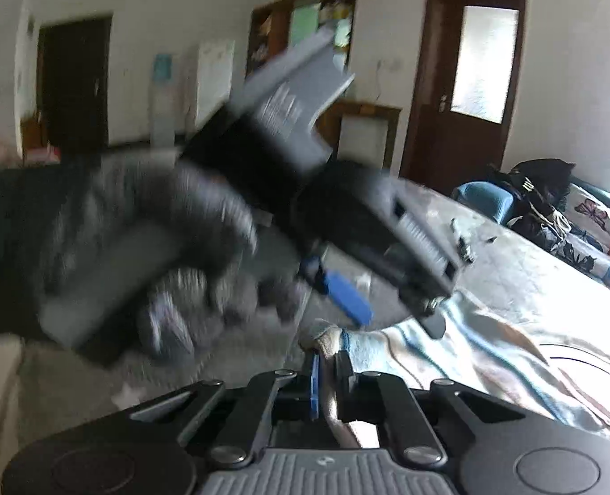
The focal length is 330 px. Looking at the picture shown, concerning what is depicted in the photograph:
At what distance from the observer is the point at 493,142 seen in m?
2.059

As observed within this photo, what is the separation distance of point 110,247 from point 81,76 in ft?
16.516

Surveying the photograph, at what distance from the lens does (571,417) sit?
178 mm

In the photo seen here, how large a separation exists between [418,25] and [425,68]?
39.7 cm

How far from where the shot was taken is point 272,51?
405.6 cm

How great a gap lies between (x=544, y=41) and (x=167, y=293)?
2.398 m

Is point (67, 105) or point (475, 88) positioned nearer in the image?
point (475, 88)

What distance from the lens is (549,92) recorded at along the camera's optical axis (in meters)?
1.477

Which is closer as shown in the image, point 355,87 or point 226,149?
point 226,149

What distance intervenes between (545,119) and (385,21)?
1641 millimetres

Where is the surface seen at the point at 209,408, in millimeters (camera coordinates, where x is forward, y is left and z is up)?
(75, 25, -40)

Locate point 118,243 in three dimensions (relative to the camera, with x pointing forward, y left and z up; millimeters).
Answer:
(137, 86, 3)

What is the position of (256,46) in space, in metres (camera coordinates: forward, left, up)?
(4.224, 0.741, 2.977)

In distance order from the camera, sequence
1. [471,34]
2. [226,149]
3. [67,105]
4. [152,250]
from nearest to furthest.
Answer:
[152,250]
[226,149]
[471,34]
[67,105]

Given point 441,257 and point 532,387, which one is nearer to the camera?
point 441,257

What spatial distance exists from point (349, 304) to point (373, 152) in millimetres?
2825

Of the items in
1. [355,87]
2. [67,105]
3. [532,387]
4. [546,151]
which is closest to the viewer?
[532,387]

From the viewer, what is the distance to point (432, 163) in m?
2.545

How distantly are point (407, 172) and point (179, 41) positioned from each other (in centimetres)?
367.7

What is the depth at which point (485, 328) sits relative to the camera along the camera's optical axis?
10.58 inches

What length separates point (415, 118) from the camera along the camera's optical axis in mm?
2476

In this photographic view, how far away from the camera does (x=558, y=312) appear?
0.311 meters

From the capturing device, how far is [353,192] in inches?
6.15
